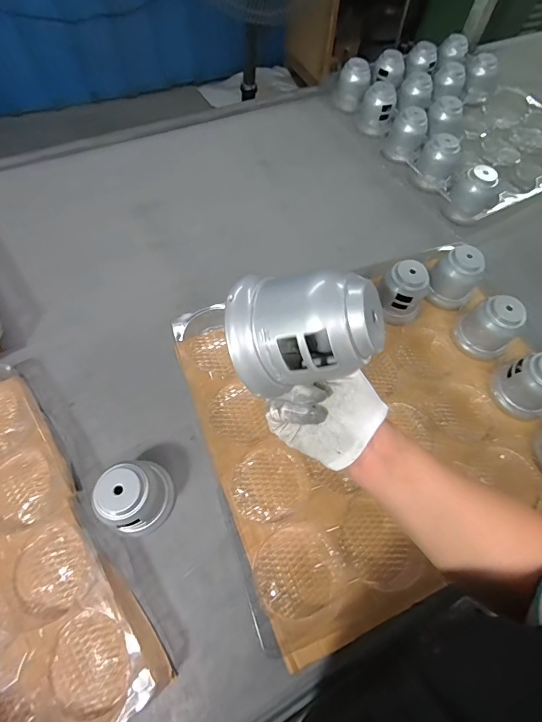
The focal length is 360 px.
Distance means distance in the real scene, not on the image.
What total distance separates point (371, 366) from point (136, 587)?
0.438 metres

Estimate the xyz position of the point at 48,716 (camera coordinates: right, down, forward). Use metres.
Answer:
(-0.227, 0.362, 0.363)

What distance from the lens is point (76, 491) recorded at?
46.0 cm

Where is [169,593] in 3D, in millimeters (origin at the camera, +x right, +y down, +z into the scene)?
(-121, 276, 422)

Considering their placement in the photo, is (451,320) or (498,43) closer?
(451,320)

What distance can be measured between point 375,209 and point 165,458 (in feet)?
2.141

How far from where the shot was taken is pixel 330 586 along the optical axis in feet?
1.414

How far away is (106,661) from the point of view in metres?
0.378

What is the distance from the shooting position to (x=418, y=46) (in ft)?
3.143

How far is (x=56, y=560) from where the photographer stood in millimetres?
409

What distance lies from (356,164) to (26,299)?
2.370ft

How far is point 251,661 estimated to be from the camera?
398 mm

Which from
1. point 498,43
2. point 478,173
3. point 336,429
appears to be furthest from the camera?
point 498,43

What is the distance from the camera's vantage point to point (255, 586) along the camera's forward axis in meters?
0.428

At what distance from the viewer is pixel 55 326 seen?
0.575 metres

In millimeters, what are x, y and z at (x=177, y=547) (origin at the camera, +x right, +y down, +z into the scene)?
(-116, 231, 441)

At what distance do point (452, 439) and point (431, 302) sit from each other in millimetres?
249

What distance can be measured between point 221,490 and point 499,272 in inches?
26.74

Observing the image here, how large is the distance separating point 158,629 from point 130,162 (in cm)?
86.9

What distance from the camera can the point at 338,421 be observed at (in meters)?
0.275

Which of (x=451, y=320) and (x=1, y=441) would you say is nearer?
(x=1, y=441)

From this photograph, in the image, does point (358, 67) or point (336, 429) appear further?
point (358, 67)

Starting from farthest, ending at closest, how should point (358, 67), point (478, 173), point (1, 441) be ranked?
point (358, 67) > point (478, 173) > point (1, 441)
